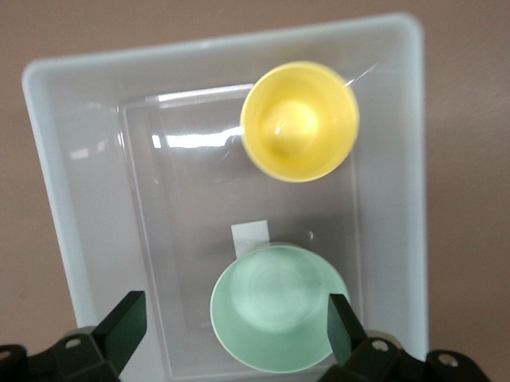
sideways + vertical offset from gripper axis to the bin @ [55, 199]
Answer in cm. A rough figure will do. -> Left by 12 centimeters, then up by 6 centimeters.
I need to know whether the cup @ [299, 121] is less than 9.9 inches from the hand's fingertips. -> Yep.
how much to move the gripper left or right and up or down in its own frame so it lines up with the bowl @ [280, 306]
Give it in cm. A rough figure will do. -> Right by 3 centimeters, then down by 7 centimeters.
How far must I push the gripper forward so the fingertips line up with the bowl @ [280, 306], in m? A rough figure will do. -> 0.14 meters.
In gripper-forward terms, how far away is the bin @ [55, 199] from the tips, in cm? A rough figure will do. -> 4 centimeters.
